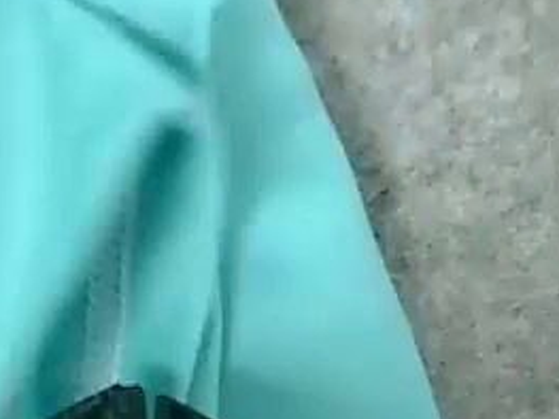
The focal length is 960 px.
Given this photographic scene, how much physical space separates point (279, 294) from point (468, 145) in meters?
0.034

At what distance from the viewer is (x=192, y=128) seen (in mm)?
127

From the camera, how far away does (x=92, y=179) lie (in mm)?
128

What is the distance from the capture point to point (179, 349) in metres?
0.136

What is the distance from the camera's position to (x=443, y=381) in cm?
14.8

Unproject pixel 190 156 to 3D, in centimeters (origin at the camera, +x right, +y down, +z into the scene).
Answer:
(-1.2, -0.7, 12.8)

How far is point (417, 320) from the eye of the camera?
144mm

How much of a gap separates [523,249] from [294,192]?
0.123 feet

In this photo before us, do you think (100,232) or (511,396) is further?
(511,396)

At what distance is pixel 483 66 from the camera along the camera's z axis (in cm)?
13.6

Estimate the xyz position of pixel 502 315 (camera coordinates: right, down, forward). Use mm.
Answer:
(34, 16, 148)

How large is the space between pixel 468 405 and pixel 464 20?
0.059m

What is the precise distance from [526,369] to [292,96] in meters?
0.058

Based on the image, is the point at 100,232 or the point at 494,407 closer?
the point at 100,232

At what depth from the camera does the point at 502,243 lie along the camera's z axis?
144 mm

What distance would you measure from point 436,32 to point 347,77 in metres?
0.013

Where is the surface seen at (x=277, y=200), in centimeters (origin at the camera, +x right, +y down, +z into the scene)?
(0.0, -0.1, 13.2)

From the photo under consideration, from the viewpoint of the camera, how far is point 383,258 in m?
0.139

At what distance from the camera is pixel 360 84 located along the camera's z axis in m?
0.134
